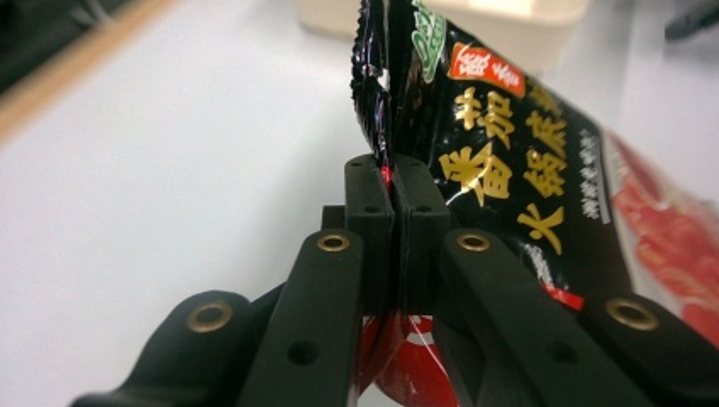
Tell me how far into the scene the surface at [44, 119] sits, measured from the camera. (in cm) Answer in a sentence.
The surface at [44, 119] sits about 28 centimetres away.

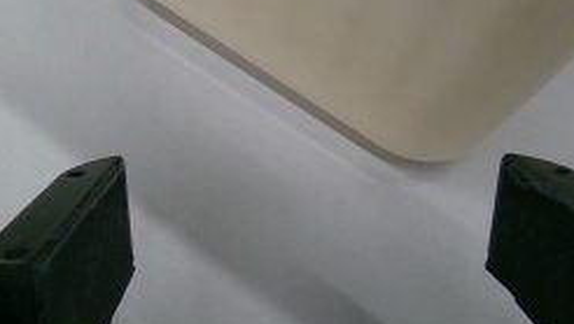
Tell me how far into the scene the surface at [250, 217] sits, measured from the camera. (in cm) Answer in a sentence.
The surface at [250, 217] sits about 13 centimetres away.

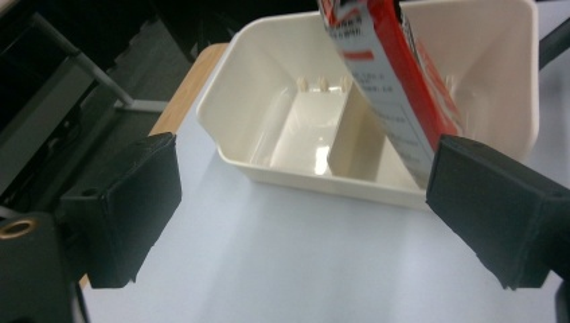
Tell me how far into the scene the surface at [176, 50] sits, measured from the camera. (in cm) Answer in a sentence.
The surface at [176, 50] sits about 198 centimetres away.

